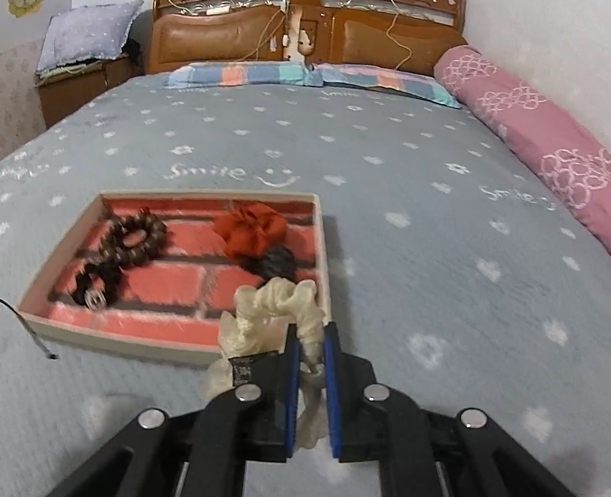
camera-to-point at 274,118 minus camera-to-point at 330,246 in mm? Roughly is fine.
Depth difference is 416 mm.
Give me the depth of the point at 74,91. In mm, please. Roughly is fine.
It's roughly 1277 mm from the lens.
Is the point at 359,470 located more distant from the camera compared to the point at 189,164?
Nope
